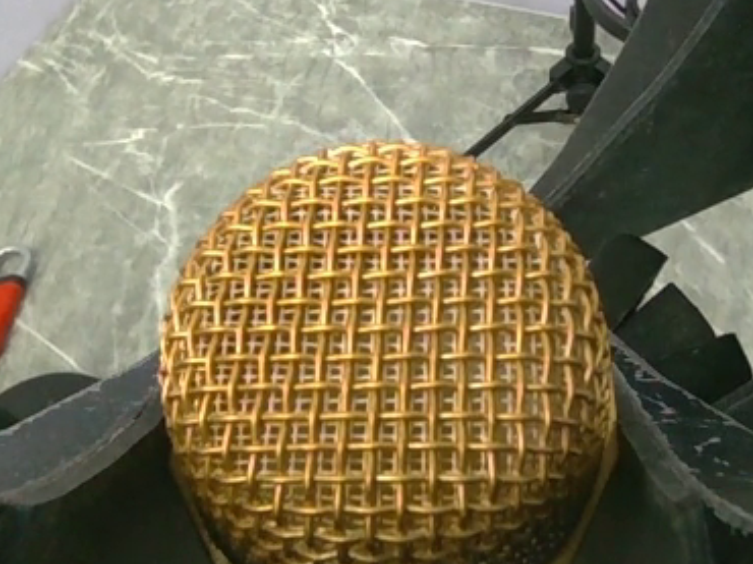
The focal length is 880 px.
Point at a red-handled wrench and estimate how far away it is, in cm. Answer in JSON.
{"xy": [11, 271], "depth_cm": 57.4}
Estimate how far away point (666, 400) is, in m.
0.101
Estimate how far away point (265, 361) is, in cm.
9.3
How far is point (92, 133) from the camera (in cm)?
65.0
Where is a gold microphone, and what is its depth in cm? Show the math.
Pixel: (389, 365)
Endpoints: (166, 415), (612, 374)
Size in pixels = sqrt((612 - 166)**2 + (415 - 374)**2) = 448 px
True size ~ 4.9 cm
Distance from the camera = focal length * true size / size in pixels = 880 * 4.9 / 448 = 9.6 cm
